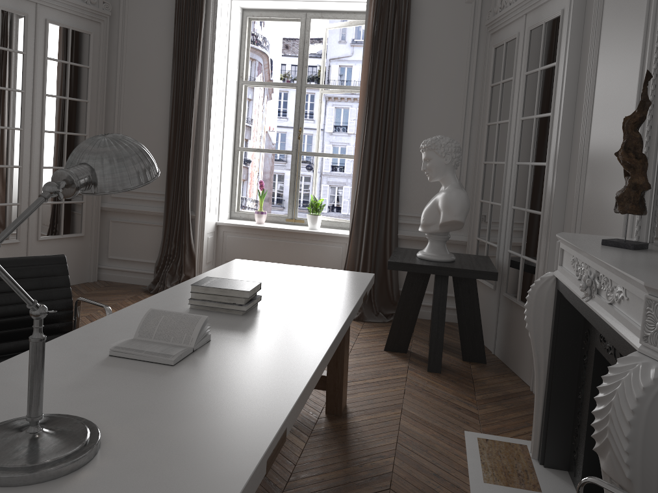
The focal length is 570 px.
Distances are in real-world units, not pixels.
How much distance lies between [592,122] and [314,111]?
605cm

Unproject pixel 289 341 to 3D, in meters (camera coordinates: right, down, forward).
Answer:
(-0.15, 0.35, 2.14)

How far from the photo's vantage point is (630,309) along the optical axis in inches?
71.7

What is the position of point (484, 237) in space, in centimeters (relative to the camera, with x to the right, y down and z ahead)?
(133, -8, 490)

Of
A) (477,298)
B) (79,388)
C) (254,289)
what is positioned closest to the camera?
(79,388)

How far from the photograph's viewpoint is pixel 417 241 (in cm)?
544

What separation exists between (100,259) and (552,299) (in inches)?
188

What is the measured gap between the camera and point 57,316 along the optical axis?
8.18 feet

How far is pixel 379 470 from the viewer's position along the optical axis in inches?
109

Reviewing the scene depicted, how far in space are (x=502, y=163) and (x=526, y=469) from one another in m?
2.44

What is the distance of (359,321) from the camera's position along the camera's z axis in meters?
5.25

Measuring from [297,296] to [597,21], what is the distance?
240cm

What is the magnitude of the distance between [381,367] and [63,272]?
2331mm

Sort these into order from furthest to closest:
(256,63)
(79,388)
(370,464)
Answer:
1. (256,63)
2. (370,464)
3. (79,388)

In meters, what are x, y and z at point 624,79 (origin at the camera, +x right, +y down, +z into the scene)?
(1.61, -0.91, 3.06)

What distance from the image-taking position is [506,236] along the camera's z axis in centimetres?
443

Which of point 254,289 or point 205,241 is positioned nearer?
point 254,289

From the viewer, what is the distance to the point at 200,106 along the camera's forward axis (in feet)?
18.5

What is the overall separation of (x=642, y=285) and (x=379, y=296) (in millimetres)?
3793

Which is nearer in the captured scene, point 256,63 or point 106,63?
point 106,63

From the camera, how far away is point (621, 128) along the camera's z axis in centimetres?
308

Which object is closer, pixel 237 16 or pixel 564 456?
pixel 564 456

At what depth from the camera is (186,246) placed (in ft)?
18.8
